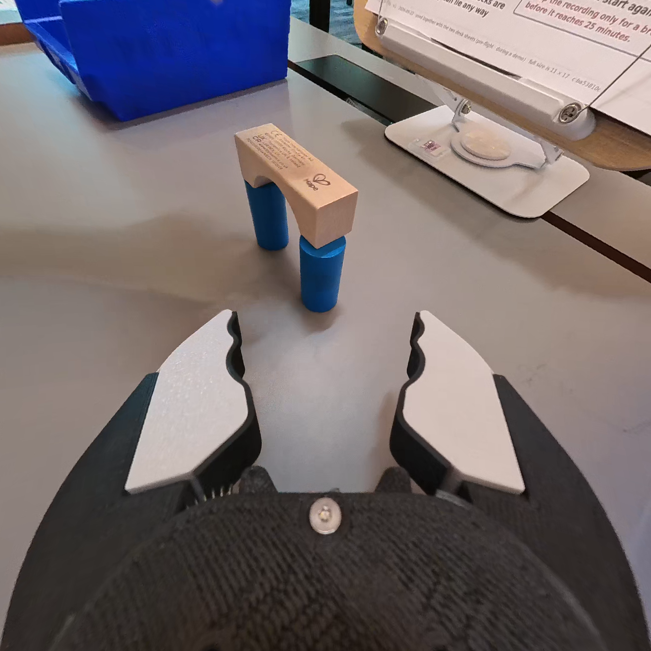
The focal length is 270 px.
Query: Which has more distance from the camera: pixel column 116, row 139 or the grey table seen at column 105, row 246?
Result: Pixel column 116, row 139.
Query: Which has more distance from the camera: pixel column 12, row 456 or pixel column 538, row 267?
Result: Pixel column 538, row 267.
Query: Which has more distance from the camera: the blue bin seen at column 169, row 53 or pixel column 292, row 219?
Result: The blue bin seen at column 169, row 53.
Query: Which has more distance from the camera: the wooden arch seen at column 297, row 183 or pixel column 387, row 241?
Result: Pixel column 387, row 241.
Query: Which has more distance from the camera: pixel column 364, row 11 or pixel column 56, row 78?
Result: Pixel column 56, row 78.
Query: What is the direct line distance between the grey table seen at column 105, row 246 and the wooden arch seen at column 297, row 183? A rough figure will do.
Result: 0.20 metres.
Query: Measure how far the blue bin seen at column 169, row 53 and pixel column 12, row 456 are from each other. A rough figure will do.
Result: 0.43 metres.
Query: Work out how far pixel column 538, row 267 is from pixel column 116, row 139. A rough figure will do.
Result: 0.48 metres.
